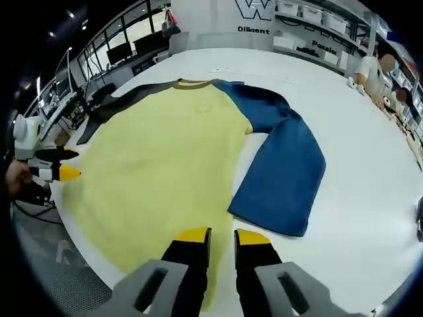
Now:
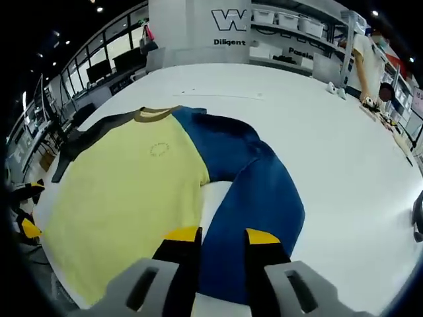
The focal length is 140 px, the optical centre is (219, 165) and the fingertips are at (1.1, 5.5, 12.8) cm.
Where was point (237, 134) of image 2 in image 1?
[272, 102]
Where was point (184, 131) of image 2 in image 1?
[227, 95]
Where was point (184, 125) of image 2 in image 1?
[225, 91]
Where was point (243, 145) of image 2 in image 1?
[277, 110]
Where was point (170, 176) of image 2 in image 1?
[216, 127]
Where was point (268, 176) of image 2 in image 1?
[297, 133]
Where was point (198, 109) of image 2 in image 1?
[236, 82]
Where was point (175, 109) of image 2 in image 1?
[214, 81]
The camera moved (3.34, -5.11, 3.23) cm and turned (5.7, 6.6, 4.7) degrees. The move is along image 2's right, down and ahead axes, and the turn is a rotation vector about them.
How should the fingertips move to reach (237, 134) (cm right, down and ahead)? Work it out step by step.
Match in image 1: (272, 102)
Lens distortion: too large to triangulate
Depth ~ 21.7 cm
Right of the camera = (x - centre x) * depth / focal length = (237 - 219) * 21.7 / 140 = 2.8 cm
Down from the camera = (y - centre y) * depth / focal length = (134 - 165) * 21.7 / 140 = -4.8 cm
From the fingertips = (right, down, depth) - fingertips = (2.8, -4.8, 21.7) - (1.1, 5.5, 12.8) = (1.7, -10.3, 8.9) cm
If I closed now, would that point be between the fingertips? no
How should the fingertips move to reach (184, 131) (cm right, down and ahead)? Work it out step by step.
Match in image 1: (227, 95)
Lens distortion: small
With the camera's turn undone = (227, 95) rotated by (-5.7, -6.6, -4.7) degrees = (206, 112)
Shift in x = 206 - 184 = 22 px
Pixels from centre = 206 - 219 = -13 px
Depth = (focal length * move right - pixels from centre * move ahead) / shift = (140 * 3.34 - (-13) * 3.23) / 22 = (467.6 - (-41.99)) / 22 = 509.59 / 22 = 23.2 cm
Right of the camera ~ -6.0 cm
Down from the camera ~ -5.9 cm
From the fingertips = (right, down, depth) - fingertips = (-6.0, -5.9, 23.2) - (1.1, 5.5, 12.8) = (-7.1, -11.4, 10.4) cm
If I closed now, would that point be between the fingertips? no
